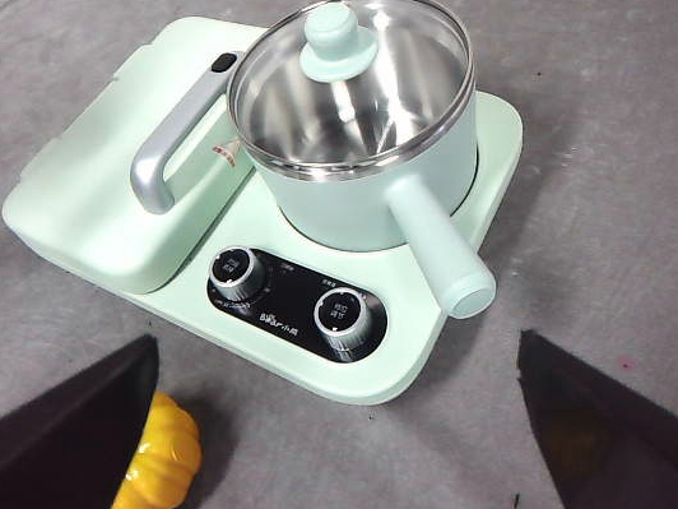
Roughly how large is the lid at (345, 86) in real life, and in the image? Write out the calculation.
Physical span ~ 15.4 cm
Endpoints: (238, 129), (468, 39)
Span in pixels = sqrt((468 - 238)**2 + (129 - 39)**2) = 247 px
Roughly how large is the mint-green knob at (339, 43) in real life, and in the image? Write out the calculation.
Physical span ~ 4.3 cm
Endpoints: (334, 81), (346, 4)
Span in pixels = sqrt((346 - 334)**2 + (81 - 4)**2) = 78 px
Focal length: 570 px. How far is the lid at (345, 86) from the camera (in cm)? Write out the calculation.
Depth = focal length * physical span / span in pixels = 570 * 15.4 / 247 = 35.5 cm
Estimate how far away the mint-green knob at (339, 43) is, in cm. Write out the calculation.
Depth = focal length * physical span / span in pixels = 570 * 4.3 / 78 = 31.4 cm
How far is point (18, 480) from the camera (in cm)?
7.8
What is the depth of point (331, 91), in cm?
35.6
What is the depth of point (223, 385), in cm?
41.8
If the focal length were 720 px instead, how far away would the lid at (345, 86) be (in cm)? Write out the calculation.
Depth = focal length * physical span / span in pixels = 720 * 15.4 / 247 = 44.9 cm
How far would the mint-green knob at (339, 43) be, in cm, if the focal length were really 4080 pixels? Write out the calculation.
Depth = focal length * physical span / span in pixels = 4080 * 4.3 / 78 = 224.9 cm
